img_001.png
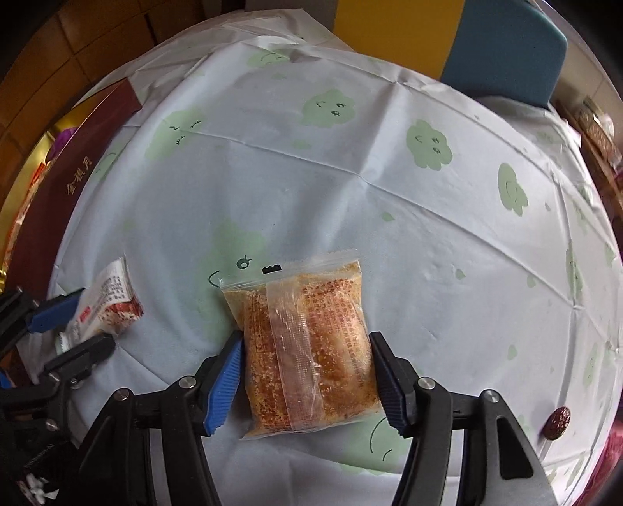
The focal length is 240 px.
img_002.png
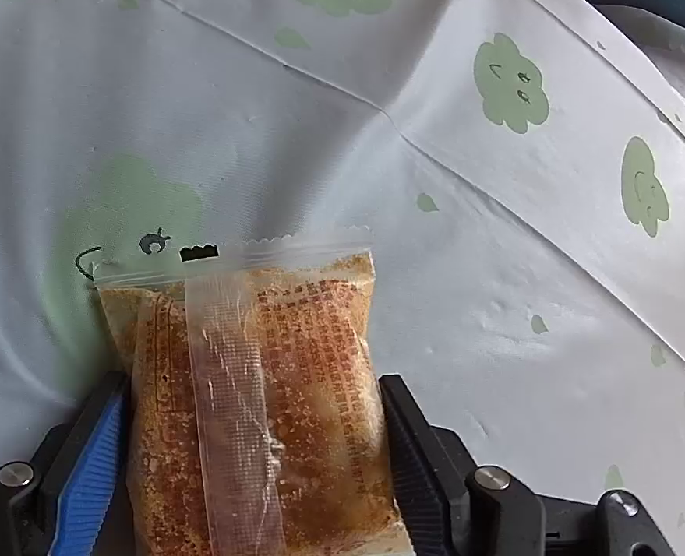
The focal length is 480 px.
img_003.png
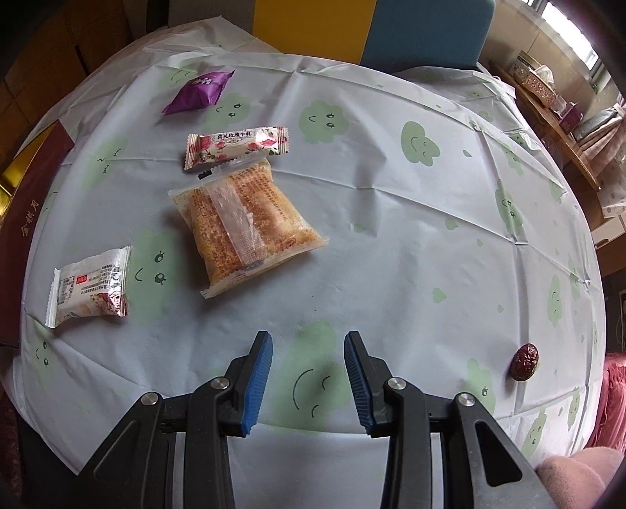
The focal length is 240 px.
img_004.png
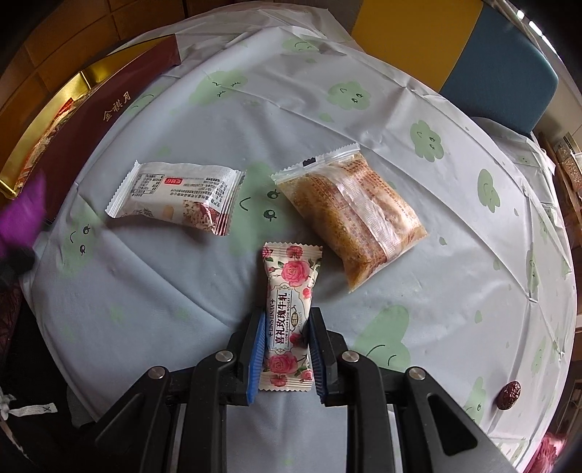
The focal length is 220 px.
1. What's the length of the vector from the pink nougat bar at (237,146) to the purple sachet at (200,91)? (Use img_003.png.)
Just about 3.5 inches.
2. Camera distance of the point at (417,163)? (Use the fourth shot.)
The depth is 6.5 inches.
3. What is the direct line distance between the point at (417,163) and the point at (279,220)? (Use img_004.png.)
Estimated: 5.5 inches.
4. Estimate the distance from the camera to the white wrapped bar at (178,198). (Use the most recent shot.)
Around 4.7 inches.
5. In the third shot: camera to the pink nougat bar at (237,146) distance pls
Approximately 6.2 inches.
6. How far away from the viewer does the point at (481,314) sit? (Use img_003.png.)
Estimated at 5.8 inches.
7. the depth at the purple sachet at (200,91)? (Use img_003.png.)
Close to 6.3 inches.
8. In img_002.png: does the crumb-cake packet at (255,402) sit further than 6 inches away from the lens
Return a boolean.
False
